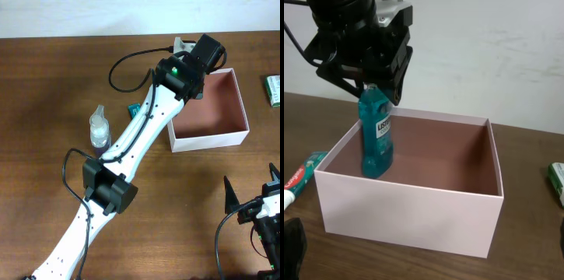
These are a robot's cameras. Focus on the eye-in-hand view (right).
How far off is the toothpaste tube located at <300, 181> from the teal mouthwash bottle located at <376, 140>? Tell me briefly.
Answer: approx 12.2 cm
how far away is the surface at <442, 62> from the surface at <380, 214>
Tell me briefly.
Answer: Around 41.4 cm.
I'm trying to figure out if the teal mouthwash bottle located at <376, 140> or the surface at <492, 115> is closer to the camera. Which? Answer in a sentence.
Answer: I'd say the teal mouthwash bottle located at <376, 140>.
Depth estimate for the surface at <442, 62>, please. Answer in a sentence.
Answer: That's 58.0 cm.
